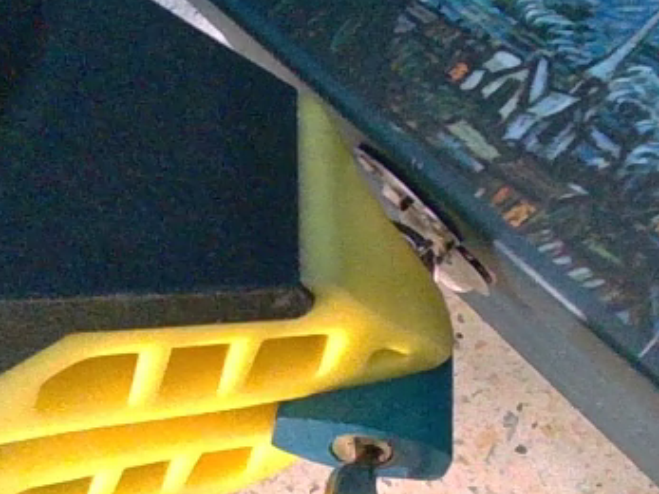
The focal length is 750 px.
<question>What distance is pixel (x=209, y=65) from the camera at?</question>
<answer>about 9.1cm</answer>
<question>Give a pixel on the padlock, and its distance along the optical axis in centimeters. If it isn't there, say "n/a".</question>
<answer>(x=392, y=407), 9.7cm</answer>
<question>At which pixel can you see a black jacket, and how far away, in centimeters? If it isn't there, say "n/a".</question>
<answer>n/a</answer>
